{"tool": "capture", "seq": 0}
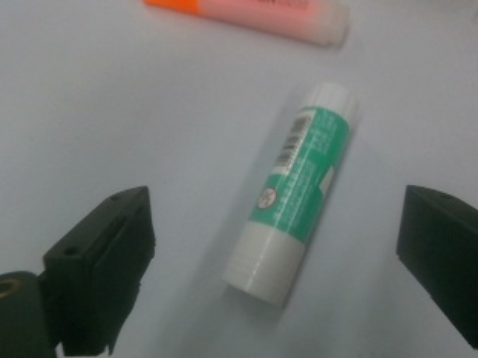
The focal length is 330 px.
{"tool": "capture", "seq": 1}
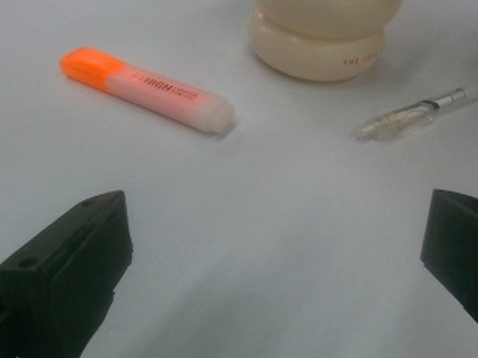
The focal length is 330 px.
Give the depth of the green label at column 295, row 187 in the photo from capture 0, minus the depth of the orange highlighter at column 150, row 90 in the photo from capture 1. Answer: -2.7 inches
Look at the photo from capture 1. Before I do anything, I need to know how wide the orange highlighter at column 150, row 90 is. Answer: 0.9 inches
